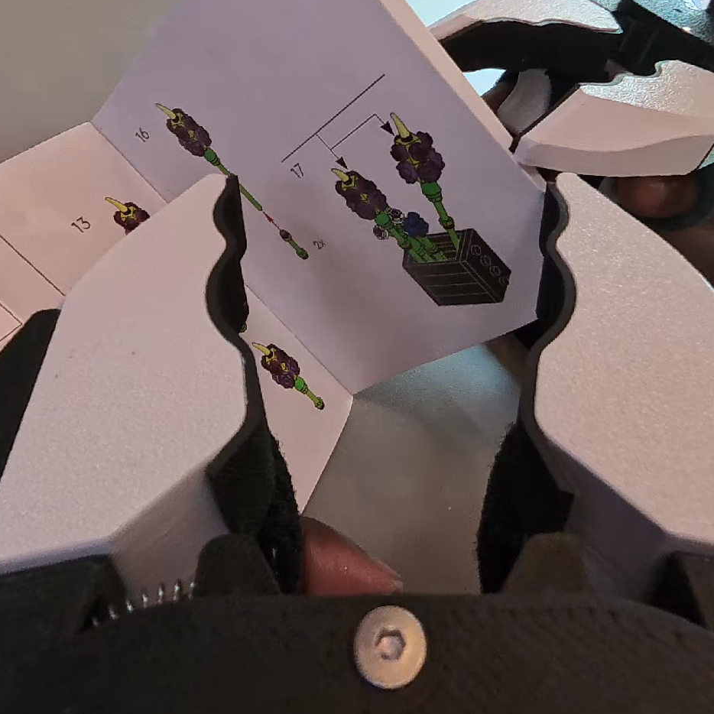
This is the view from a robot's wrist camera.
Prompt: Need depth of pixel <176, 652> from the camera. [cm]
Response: Pixel <176, 652> sits about 5.7 cm away.

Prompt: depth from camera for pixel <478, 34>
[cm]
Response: 14.9 cm.

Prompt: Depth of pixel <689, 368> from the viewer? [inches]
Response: Close to 3.1 in.

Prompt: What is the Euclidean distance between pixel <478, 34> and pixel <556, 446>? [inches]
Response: 4.9 in

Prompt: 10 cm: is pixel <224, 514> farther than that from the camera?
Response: No

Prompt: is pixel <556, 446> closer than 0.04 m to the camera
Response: No

